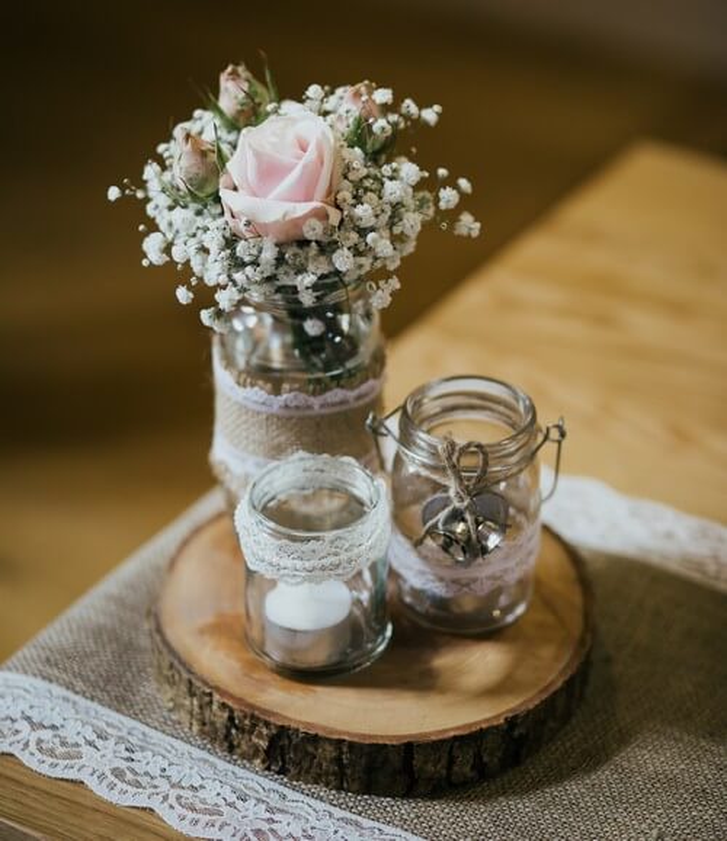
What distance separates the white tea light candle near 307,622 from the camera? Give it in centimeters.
The depth is 83.2 centimeters.
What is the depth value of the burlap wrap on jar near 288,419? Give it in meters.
Approximately 0.859 meters.
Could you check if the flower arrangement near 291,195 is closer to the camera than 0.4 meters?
No.
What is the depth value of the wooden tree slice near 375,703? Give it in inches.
Maybe 32.6 inches.
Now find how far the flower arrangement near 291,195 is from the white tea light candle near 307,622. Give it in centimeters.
Roughly 19.1 centimeters in a straight line.
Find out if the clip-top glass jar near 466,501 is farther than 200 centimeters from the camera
No.
